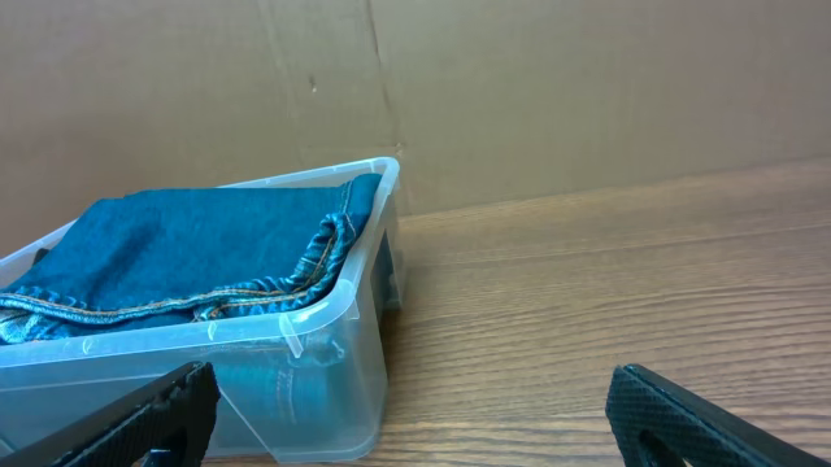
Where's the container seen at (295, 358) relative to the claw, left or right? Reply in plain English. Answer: That's left.
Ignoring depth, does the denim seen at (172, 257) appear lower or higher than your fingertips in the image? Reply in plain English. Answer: The denim seen at (172, 257) is higher in the image.
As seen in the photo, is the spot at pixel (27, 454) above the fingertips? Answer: No.
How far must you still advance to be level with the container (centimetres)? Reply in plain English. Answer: Around 11 centimeters to go.
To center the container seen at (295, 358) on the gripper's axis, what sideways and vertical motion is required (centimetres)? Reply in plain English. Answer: Move the gripper 7 centimeters left and 9 centimeters down.
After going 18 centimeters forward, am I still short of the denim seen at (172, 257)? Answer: yes
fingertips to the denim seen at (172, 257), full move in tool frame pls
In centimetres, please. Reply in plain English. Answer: In the end effector's own frame, reaching the denim seen at (172, 257) takes a move of 20 centimeters left, 10 centimeters down and 24 centimeters forward.
